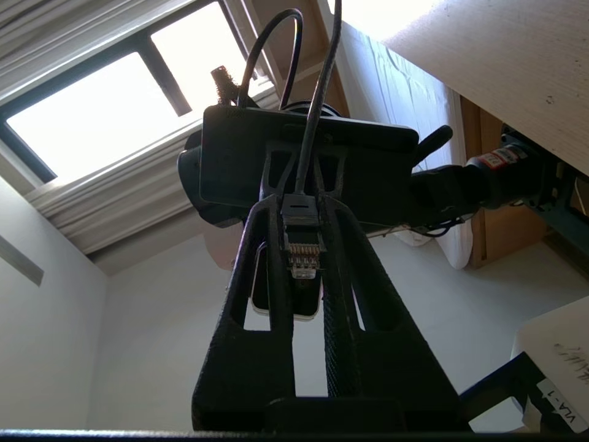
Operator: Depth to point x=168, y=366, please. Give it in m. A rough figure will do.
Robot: around 2.24 m
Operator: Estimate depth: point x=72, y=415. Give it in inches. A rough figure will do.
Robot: around 80 in
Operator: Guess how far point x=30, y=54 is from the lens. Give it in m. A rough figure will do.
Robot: around 1.98 m
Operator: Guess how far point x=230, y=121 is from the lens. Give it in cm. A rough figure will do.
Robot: around 20 cm
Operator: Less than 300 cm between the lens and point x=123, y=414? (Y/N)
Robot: Y
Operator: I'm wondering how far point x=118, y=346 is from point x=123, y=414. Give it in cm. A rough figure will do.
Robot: around 46 cm
